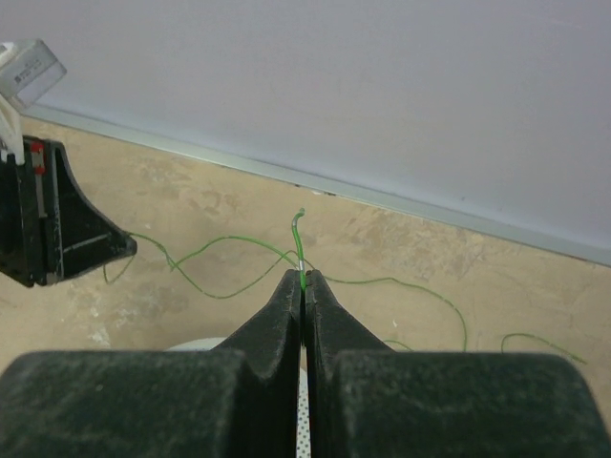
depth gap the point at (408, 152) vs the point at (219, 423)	45.9 cm.
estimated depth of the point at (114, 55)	48.5 cm.
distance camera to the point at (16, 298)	42.0 cm.
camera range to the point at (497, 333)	44.0 cm.
